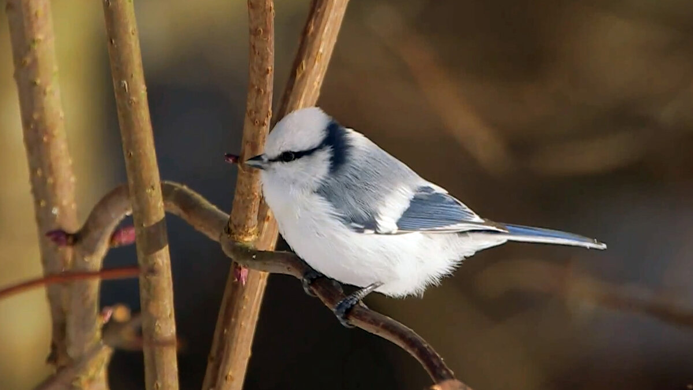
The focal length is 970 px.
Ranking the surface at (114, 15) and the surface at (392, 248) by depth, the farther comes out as the surface at (392, 248).
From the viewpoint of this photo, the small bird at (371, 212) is 12.6 inches away.
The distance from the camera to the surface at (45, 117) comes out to 11.8 inches.
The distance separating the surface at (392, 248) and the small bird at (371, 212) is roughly 0.6 inches.
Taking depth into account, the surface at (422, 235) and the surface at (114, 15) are 5.0 inches apart.
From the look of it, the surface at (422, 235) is 13.0 inches from the camera.
